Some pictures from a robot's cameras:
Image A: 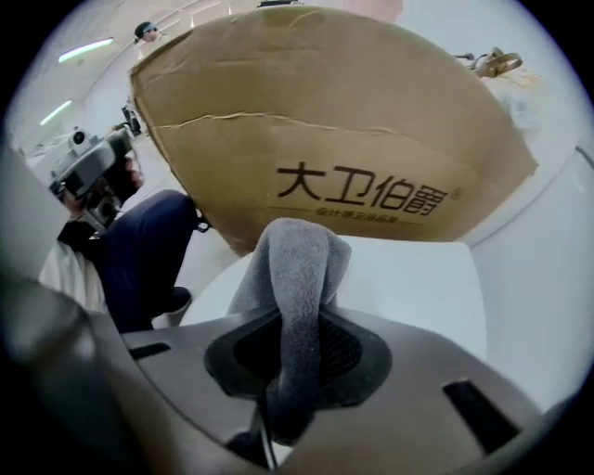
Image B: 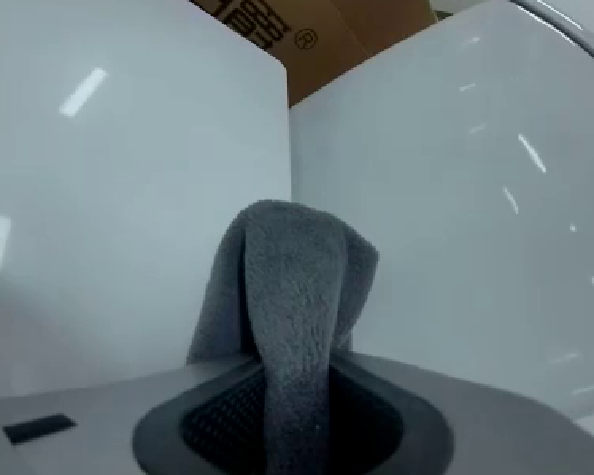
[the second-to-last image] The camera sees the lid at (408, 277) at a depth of 154 millimeters.
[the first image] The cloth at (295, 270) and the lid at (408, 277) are 161 millimeters apart.
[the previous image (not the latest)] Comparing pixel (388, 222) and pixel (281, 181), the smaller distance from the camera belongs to pixel (281, 181).
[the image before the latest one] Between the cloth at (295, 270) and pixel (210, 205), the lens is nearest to the cloth at (295, 270).
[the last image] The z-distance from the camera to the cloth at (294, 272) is 99 millimeters.
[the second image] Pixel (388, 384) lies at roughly 68 millimeters from the camera.
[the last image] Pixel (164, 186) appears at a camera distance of 114 millimeters.
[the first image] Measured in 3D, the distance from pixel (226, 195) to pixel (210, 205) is 68 millimeters.
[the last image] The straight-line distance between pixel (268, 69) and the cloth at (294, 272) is 224 millimeters.
